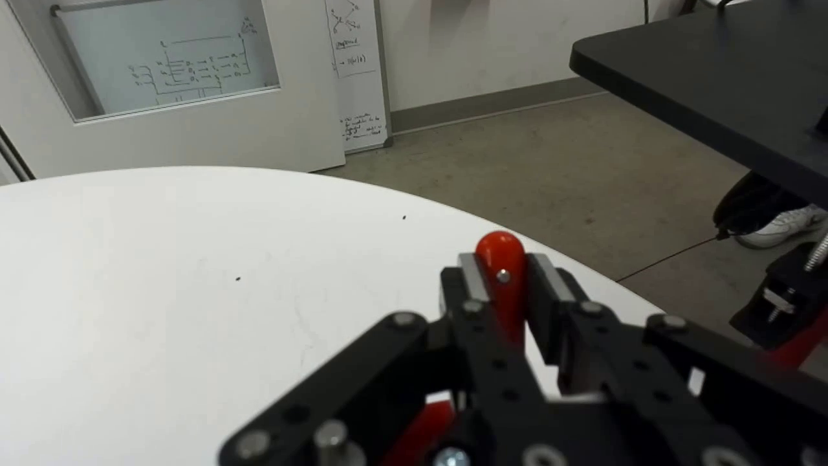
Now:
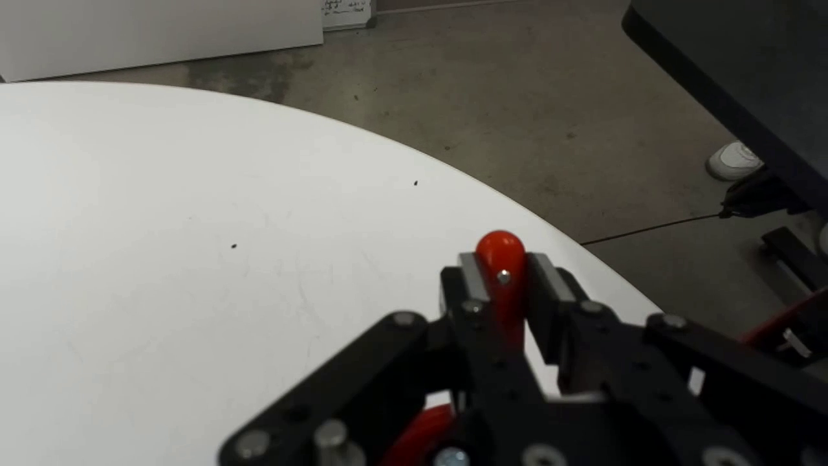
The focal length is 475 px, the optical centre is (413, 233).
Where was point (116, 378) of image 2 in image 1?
[123, 395]
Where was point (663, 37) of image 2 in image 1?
[606, 64]
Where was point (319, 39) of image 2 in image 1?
[342, 160]
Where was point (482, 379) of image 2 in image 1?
on the gripper
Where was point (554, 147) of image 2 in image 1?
[574, 232]
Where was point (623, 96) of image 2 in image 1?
[635, 180]
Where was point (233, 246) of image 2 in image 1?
[237, 279]
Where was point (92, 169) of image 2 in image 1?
[121, 232]
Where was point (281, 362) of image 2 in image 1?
[277, 371]
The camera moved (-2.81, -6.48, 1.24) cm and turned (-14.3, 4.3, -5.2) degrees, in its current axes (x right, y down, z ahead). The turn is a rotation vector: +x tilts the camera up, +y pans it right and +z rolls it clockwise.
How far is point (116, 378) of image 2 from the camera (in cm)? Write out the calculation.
Same point in image 1: (123, 395)
Lens distortion: small
Without the rotation = (123, 395) rotated by (14.3, -4.3, 5.2) degrees = (78, 247)
Shift in y = 247 − 378 = -131 px
Pixels from centre = 247 − 233 = 14 px
Depth = (focal length × move down − pixels from centre × move ahead) ÷ shift = (475 × (-6.48) − 14 × 1.24) ÷ (-131) = (-3078 − 17.36) ÷ (-131) = -3095.36 ÷ (-131) = 23.6 cm
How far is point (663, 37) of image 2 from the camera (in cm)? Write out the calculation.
Same point in image 1: (606, 64)
Lens distortion: small
Without the rotation = (606, 64) rotated by (14.3, -4.3, 5.2) degrees = (608, -58)
Shift in y = -58 − 37 = -95 px
Pixels from centre = -58 − 233 = -291 px
Depth = (focal length × move down − pixels from centre × move ahead) ÷ shift = (475 × (-6.48) − (-291) × 1.24) ÷ (-95) = (-3078 − (-360.84)) ÷ (-95) = -2717.16 ÷ (-95) = 28.6 cm
